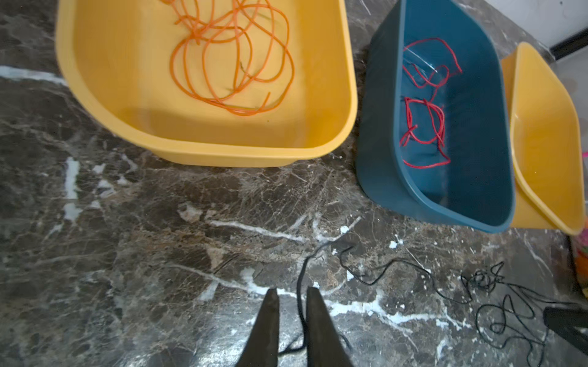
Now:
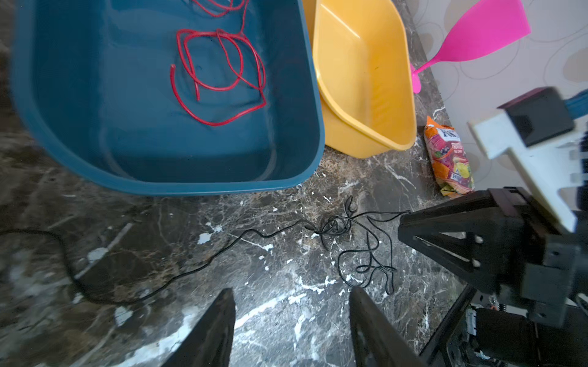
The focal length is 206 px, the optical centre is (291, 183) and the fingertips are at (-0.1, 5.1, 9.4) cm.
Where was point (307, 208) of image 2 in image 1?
[457, 253]
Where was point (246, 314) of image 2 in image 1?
[408, 314]
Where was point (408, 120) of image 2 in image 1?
[575, 206]
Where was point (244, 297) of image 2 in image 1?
[409, 301]
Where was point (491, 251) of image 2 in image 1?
out of view
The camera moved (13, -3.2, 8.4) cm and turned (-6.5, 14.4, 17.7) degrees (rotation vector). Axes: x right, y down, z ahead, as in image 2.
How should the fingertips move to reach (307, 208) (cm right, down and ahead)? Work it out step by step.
In image 1: (457, 253)
Lens distortion: small
With the camera's turn undone = (457, 253) rotated by (6.5, -14.4, -17.7) degrees = (391, 182)
Disparity in x = 391 - 307 = 84 px
Pixels from centre = 391 - 291 = 100 px
Depth = (focal length · move right - pixels from centre · move ahead) / disparity = (206 · 13 - 100 · 8.4) / 84 = (2678 - 840) / 84 = 1838 / 84 = 21.9 cm
Right of the camera = (x - centre x) · depth / focal length = (307 - 291) · 21.9 / 206 = 1.7 cm
Down from the camera = (y - centre y) · depth / focal length = (208 - 183) · 21.9 / 206 = 2.7 cm
From the fingertips = (right, down, depth) - fingertips = (1.7, 2.7, 21.9) - (-0.1, 5.1, 9.4) = (1.8, -2.4, 12.5) cm
Between the fingers? no
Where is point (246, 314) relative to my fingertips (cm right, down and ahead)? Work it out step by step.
In image 1: (408, 314)
Lens distortion: small
With the camera's turn undone = (408, 314) rotated by (6.5, -14.4, -17.7) degrees = (368, 244)
Disparity in x = 368 - 246 = 122 px
Pixels from centre = 368 - 291 = 77 px
Depth = (focal length · move right - pixels from centre · move ahead) / disparity = (206 · 13 - 77 · 8.4) / 122 = (2678 - 646.8) / 122 = 2031.2 / 122 = 16.6 cm
Right of the camera ≈ -3.7 cm
Down from the camera ≈ 9.9 cm
From the fingertips = (right, down, depth) - fingertips = (-3.7, 9.9, 16.6) - (-0.1, 5.1, 9.4) = (-3.6, 4.8, 7.2) cm
Between the fingers? no
